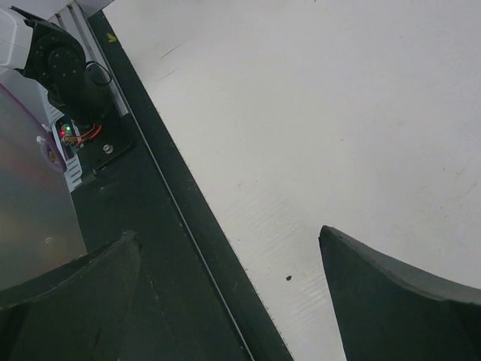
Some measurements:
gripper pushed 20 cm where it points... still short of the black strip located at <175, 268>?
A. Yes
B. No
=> B
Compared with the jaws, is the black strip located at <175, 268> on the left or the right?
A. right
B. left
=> B
